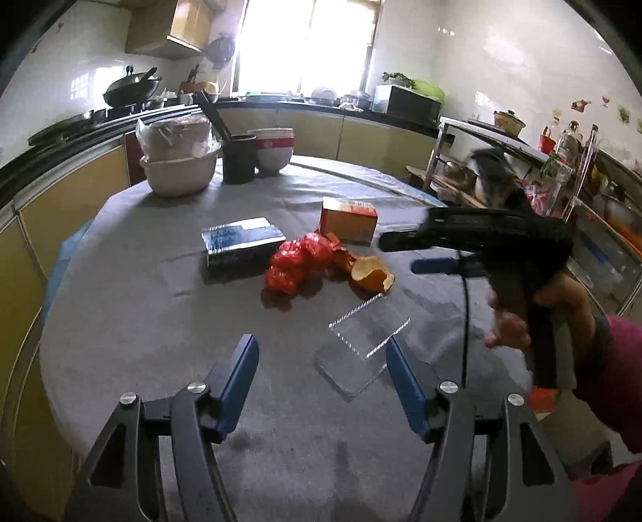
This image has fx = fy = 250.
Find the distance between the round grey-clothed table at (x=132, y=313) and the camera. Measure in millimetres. 204 mm.
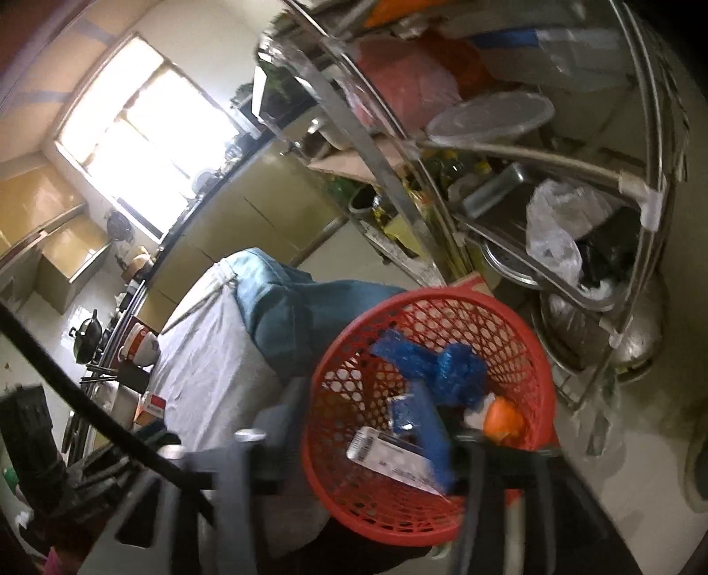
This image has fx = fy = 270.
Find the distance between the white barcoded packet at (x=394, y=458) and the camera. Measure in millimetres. 271 mm.
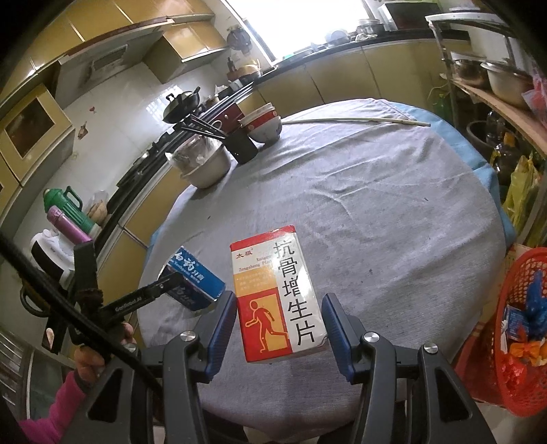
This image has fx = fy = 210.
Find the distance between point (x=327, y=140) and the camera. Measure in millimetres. 447 mm.
